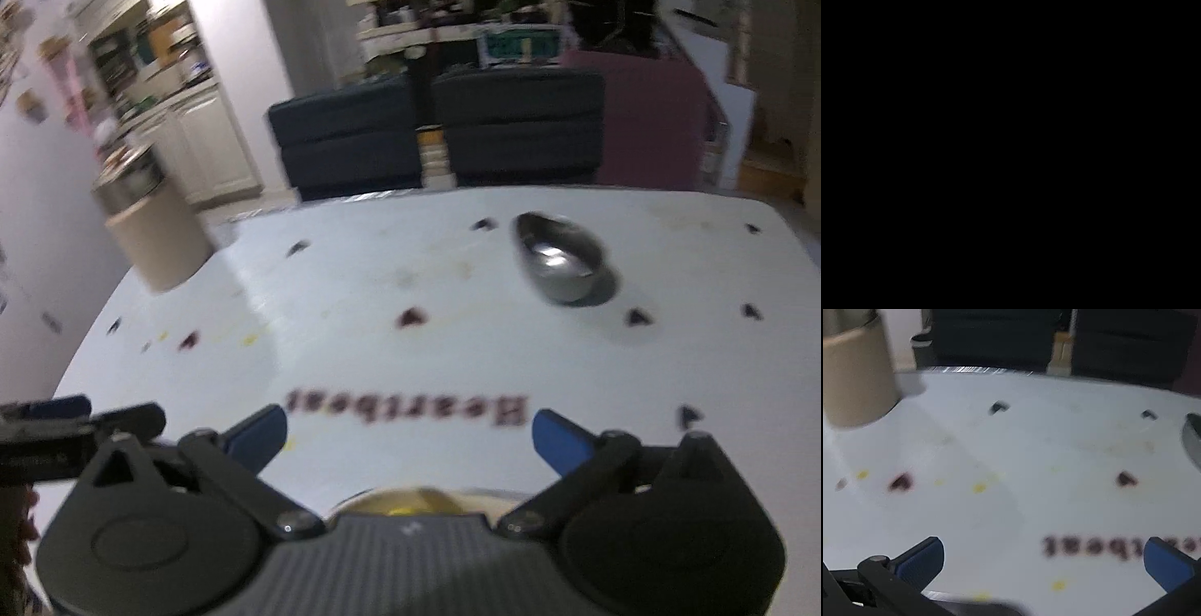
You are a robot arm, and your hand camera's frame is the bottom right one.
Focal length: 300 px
Prompt: I'm wondering how far the spot at pixel [969, 410] is from the beige canister at [850, 376].
Response: It's about 19.6 cm.

Prompt: how far past the spot at pixel [910, 440] is the spot at pixel [1167, 351], depth-wise
Response: 39.5 cm more distance.

Prompt: Quick one: depth of the beige canister at [850, 376]?
Response: Somewhere near 38.4 cm.

